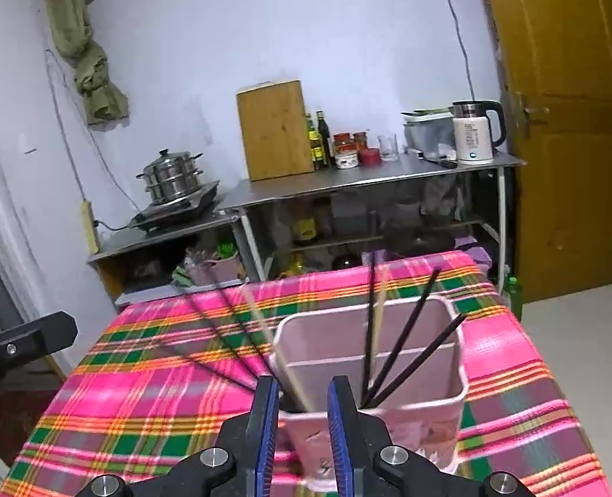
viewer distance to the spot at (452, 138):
137.8 cm
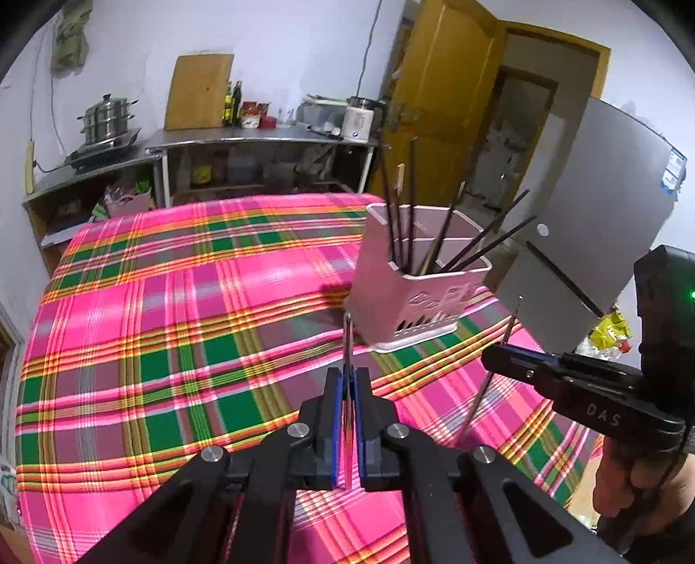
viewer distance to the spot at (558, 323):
92.0 cm
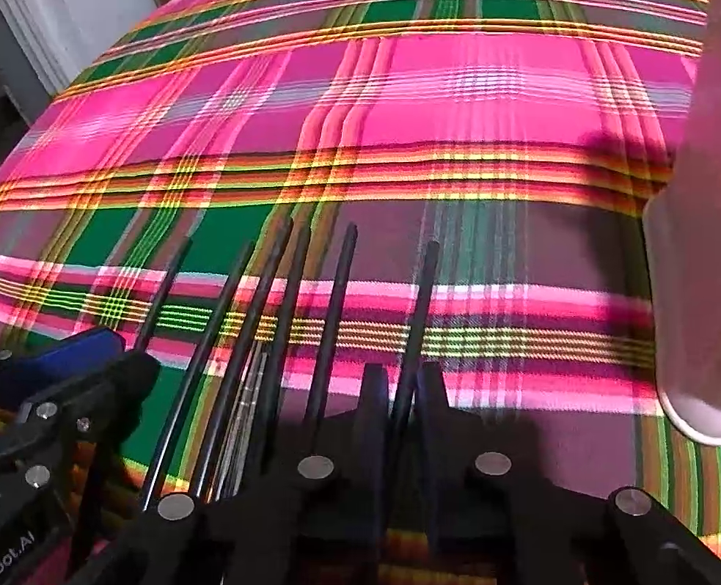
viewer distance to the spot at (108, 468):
13.5 cm
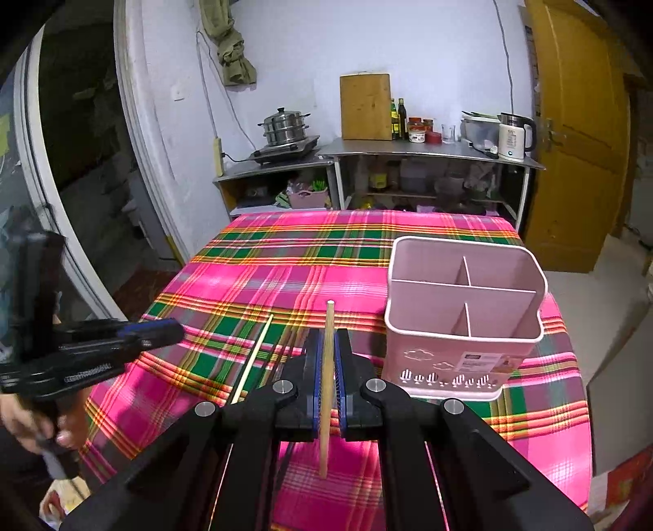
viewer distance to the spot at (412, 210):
151.6 cm
